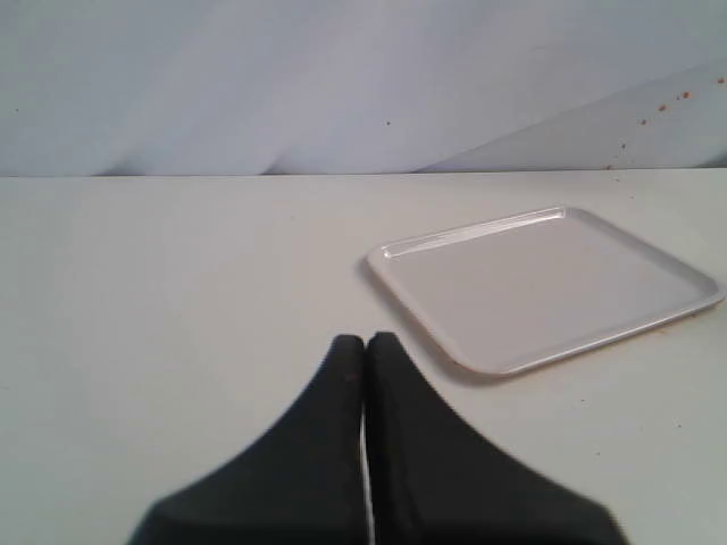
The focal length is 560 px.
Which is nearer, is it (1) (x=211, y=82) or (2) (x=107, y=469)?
(2) (x=107, y=469)

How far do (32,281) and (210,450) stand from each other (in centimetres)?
26.0

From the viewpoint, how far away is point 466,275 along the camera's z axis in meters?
0.497

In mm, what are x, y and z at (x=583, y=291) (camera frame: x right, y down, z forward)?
(187, 37, 475)

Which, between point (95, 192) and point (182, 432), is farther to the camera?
point (95, 192)

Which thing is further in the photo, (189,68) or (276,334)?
(189,68)

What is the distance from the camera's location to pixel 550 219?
23.64 inches

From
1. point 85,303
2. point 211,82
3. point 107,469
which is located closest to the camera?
point 107,469

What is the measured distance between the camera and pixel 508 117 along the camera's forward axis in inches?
27.55

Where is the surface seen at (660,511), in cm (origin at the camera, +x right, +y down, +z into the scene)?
(15.6, 13.8, 29.4)

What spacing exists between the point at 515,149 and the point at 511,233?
0.202m

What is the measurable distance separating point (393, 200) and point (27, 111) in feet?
1.354

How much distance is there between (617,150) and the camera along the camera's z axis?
74.4 cm

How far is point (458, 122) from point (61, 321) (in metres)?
0.484

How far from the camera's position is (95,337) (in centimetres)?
41.3

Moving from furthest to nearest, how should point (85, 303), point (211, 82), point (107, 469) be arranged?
point (211, 82)
point (85, 303)
point (107, 469)

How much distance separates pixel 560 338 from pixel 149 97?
49.5 centimetres

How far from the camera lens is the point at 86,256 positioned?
515mm

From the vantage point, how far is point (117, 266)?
50.1 cm

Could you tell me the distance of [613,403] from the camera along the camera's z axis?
0.360m

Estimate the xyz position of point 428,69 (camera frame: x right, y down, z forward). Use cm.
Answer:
(7.8, -20.6, 65.1)

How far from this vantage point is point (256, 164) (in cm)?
68.7

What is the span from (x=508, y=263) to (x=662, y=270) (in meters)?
0.136
